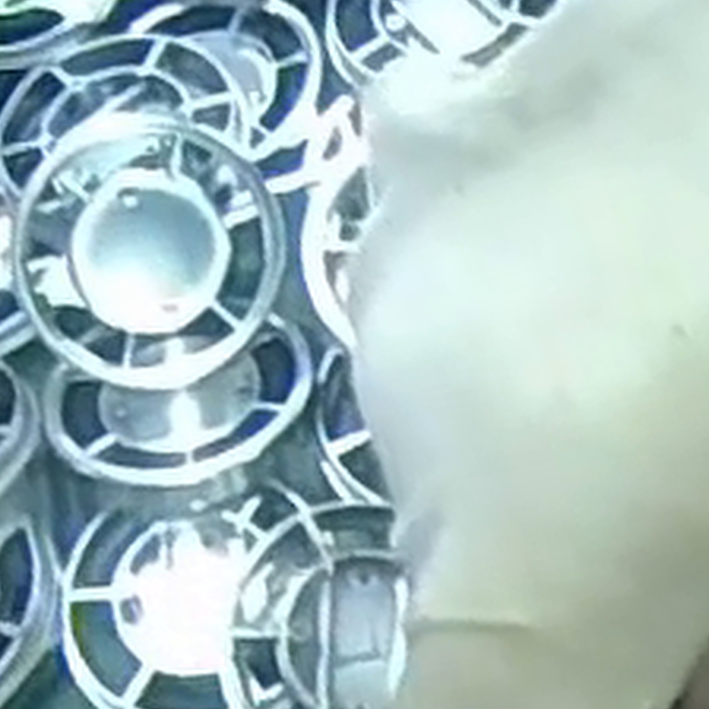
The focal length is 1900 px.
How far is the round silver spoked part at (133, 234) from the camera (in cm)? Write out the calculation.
Opposite edges: (149, 115), (149, 389)
Actual size: about 4.1 cm
Size in the image = 389 - 115 = 274 px
Depth = focal length * actual size / size in the image = 1900 * 4.1 / 274 = 28.4 cm
